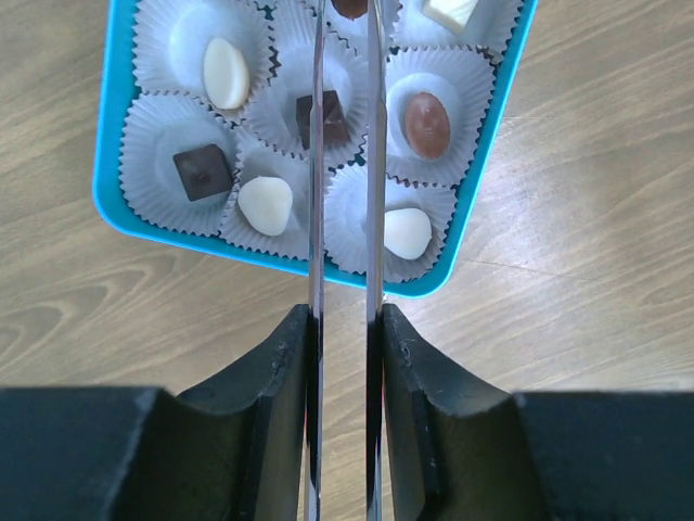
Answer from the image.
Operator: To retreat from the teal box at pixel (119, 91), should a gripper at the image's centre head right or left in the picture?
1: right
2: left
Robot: 1
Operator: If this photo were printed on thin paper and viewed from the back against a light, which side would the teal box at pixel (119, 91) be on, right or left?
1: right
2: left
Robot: 1
